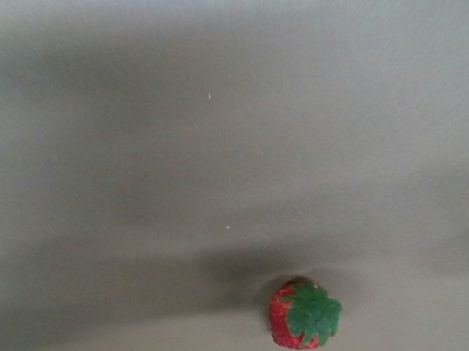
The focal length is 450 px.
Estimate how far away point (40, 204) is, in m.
0.197
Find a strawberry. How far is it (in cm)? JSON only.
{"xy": [303, 317], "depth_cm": 19.4}
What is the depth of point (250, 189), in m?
0.196
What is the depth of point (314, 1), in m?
0.166
